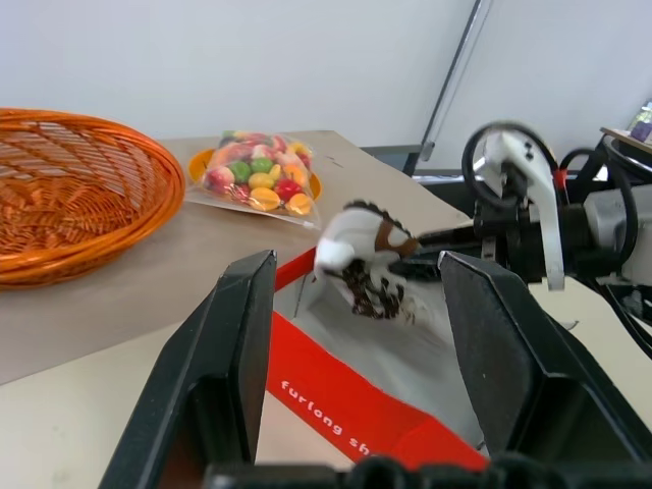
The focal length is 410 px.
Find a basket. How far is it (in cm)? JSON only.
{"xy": [89, 185], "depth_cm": 43.6}
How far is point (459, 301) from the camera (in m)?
0.092
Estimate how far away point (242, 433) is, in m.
0.066
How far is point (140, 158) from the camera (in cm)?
40.3
